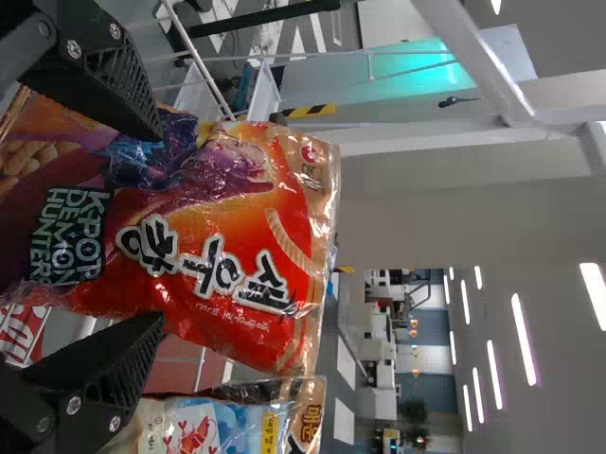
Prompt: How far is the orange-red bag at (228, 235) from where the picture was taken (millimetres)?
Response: 185 millimetres

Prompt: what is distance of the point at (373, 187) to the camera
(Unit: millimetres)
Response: 1767 millimetres

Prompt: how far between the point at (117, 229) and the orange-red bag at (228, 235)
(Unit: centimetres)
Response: 5.0 centimetres

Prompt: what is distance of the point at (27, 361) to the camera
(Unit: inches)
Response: 9.1 inches

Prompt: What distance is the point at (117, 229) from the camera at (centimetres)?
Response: 16.9 centimetres

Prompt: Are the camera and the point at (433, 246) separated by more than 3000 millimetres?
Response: no

